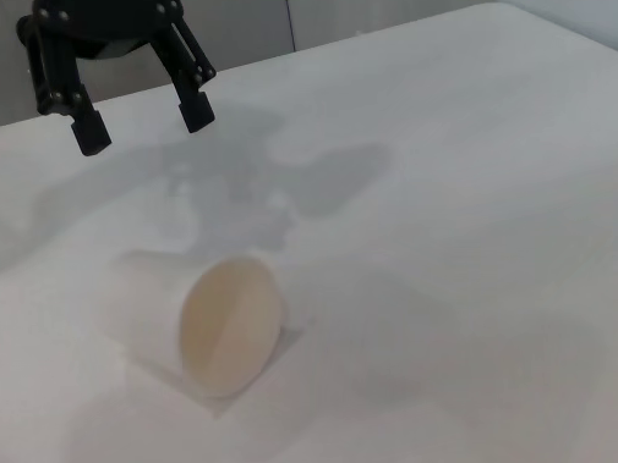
Query: The surface at (x=102, y=200) is how far from the camera? Answer in millimetres. Leave out the unit.
Result: 547
Query: The surface at (x=349, y=269) or the surface at (x=321, y=102), which one's closer?
Result: surface at (x=349, y=269)
Query: Give me the depth of the surface at (x=135, y=359). Answer in millimetres. Leave out the unit.
Result: 406
Query: If I'm looking through this camera, how far away is the surface at (x=94, y=225)? Answer in millimetres. Leave out the unit.
Result: 520
Query: Range to the surface at (x=503, y=343)? Answer in millimetres. Leave out the unit.
Result: 387
Query: How much distance separates the camera from the surface at (x=610, y=450)? Answer in millimetres. Leave out the unit.
Result: 328
Query: how far is it the surface at (x=349, y=269) to the surface at (x=321, y=102)
Answer in millimetres. Leave out the unit.
Result: 239
